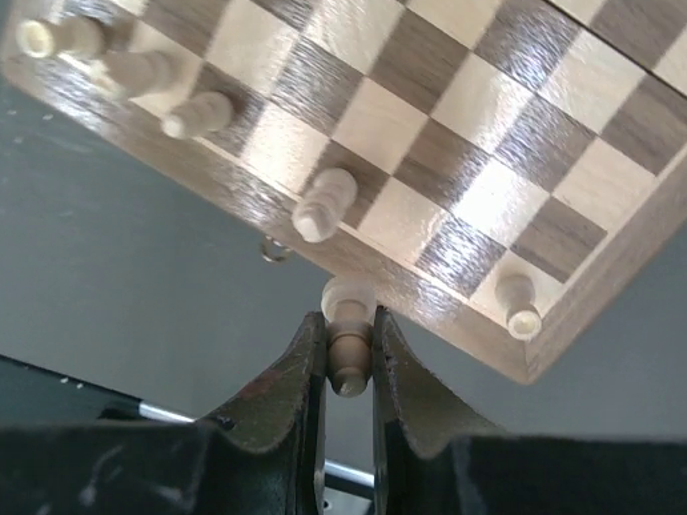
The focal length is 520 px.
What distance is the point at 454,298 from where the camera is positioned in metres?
0.242

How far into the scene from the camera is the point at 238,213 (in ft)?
0.796

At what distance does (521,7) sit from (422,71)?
1.69 inches

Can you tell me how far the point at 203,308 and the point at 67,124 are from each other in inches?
4.59

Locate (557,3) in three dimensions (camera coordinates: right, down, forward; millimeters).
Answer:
(80, -95, 188)

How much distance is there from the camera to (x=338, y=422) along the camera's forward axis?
312 millimetres

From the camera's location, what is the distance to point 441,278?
0.239 m

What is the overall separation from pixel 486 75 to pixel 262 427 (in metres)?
0.175

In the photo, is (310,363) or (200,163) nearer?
(310,363)

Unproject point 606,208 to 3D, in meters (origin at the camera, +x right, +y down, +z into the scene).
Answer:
(0.111, -0.021, 0.214)

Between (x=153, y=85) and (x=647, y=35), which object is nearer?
(x=647, y=35)

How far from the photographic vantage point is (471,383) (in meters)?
0.287

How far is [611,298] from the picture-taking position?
22.9 centimetres

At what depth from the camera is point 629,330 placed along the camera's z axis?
260 millimetres

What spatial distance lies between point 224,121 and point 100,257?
125 mm

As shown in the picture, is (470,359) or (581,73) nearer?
(581,73)

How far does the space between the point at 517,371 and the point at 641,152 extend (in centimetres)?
11.5

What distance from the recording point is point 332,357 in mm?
106

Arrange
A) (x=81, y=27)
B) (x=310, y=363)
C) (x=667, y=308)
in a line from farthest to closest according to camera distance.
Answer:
(x=667, y=308) → (x=81, y=27) → (x=310, y=363)

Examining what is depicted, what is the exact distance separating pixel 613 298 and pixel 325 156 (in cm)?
14.4

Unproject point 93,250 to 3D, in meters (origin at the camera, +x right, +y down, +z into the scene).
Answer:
(-0.137, -0.004, 0.292)

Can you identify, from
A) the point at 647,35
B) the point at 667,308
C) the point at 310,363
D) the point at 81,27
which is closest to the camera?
the point at 310,363

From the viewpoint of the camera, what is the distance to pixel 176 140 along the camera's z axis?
23.3 cm
